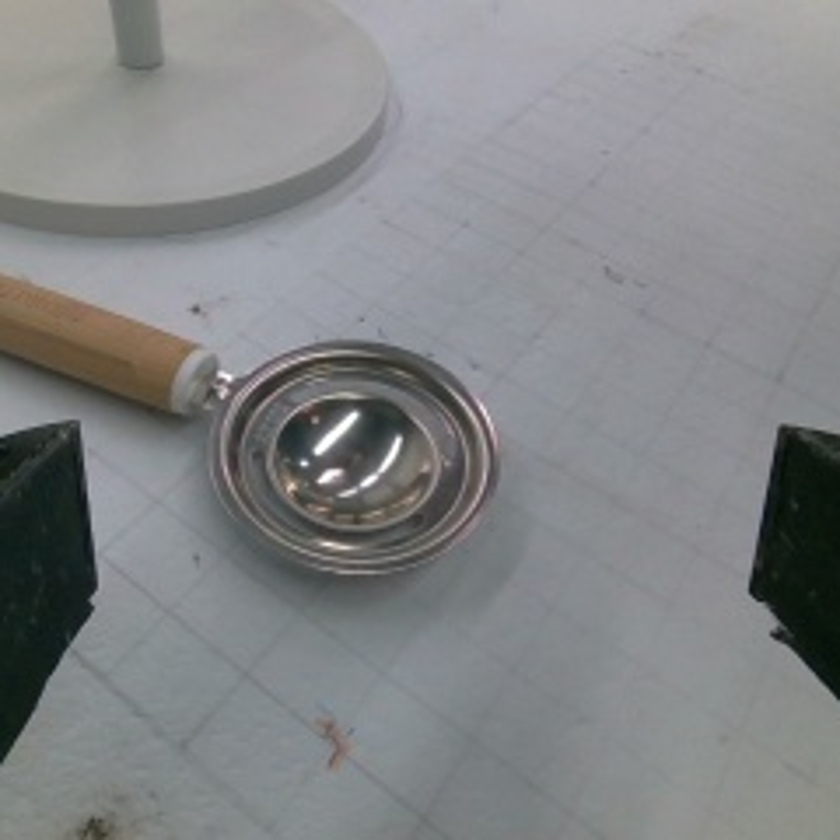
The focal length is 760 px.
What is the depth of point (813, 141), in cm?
34.7
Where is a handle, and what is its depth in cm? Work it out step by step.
Pixel: (71, 337)
Edge pixels: (14, 355), (39, 290)
Size in pixels = sqrt((39 - 14)**2 + (355 - 290)**2) = 70 px
Physical size ~ 2.0 cm
Distance from the camera = focal length * physical size / size in pixels = 760 * 2.0 / 70 = 21.7 cm
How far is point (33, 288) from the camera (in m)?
0.217
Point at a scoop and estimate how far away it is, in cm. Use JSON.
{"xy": [355, 467], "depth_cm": 19.4}
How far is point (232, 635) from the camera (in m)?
0.174
